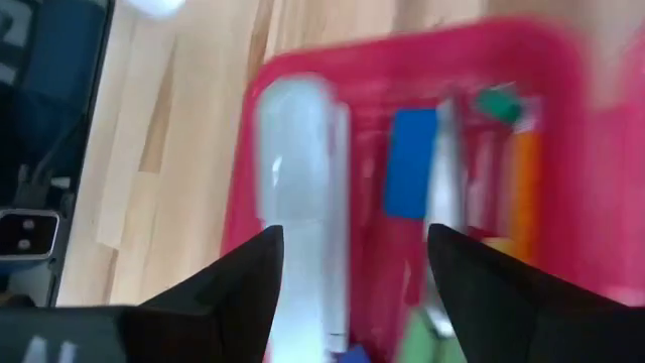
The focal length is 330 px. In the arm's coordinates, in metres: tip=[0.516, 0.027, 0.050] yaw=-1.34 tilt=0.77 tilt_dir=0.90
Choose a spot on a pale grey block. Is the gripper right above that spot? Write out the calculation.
Pale grey block: at (297, 151)
Going straight down, the gripper lands at: (402, 241)
Offset right in the image ≈ -0.033 m
Offset up in the image ≈ 0.038 m
Image right, in the arm's axes = (cos(yaw), sin(yaw)) = (cos(-1.34), sin(-1.34)) = (0.229, -0.973)
Image up, in the arm's axes = (-sin(yaw), cos(yaw)) = (0.973, 0.229)
Move = offset right · image right + offset up · image up = -0.033 · (0.229, -0.973) + 0.038 · (0.973, 0.229) = (0.029, 0.041) m
Target = tip + move = (0.516, 0.027) + (0.029, 0.041) = (0.545, 0.068) m
Distance to move = √(0.029² + 0.041²) = 0.050 m
Lined up (within 0.02 m)? 0.050 ≥ 0.02, so no
